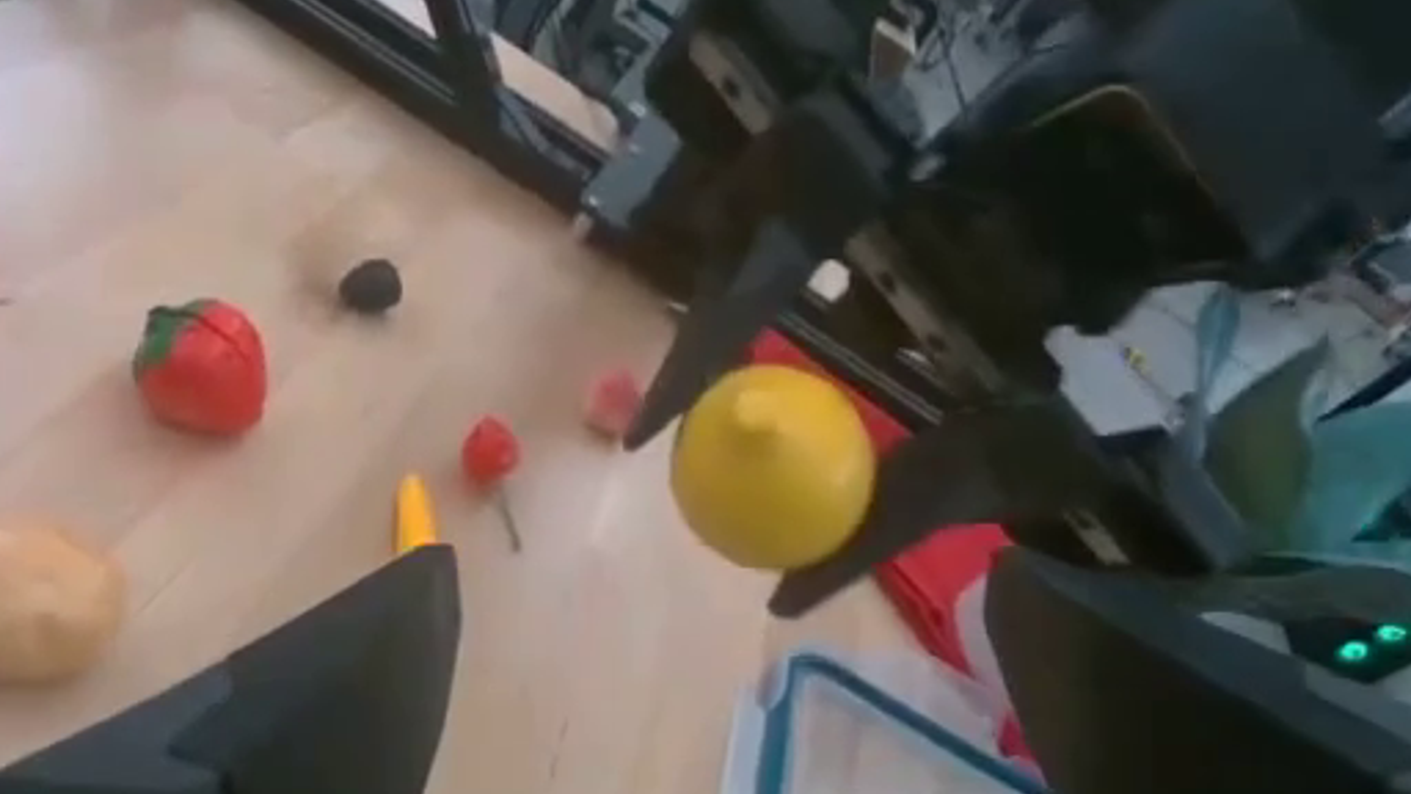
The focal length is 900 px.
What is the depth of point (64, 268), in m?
0.35
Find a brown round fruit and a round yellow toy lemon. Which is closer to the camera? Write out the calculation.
Brown round fruit: pixel (1, 594), depth ≈ 22.6 cm
Round yellow toy lemon: pixel (773, 450), depth ≈ 18.2 cm
Depths: 18.2 < 22.6
Answer: round yellow toy lemon
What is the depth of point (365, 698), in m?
0.07
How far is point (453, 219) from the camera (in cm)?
50.5
